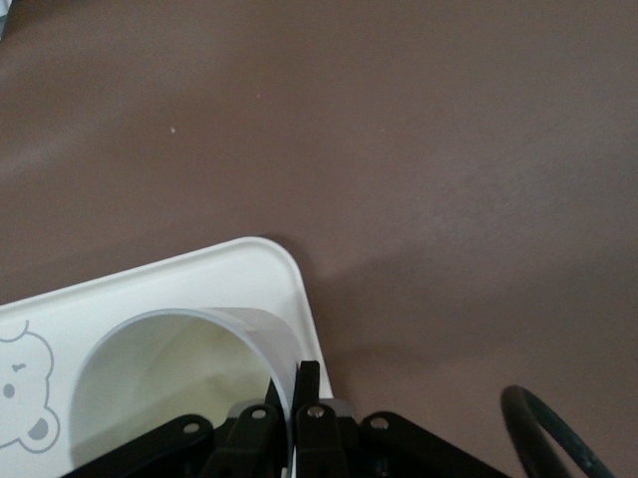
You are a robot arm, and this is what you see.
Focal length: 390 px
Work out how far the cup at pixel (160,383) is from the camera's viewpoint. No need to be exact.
174 millimetres
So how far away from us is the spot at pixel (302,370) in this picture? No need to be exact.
150 millimetres
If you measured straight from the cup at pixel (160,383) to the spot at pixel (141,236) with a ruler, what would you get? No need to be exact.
126 millimetres
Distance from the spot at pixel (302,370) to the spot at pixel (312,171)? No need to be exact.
146 millimetres
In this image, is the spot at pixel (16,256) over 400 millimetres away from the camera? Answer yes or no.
no
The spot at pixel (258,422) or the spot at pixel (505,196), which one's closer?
the spot at pixel (258,422)
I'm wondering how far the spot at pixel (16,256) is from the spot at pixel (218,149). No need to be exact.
166 millimetres
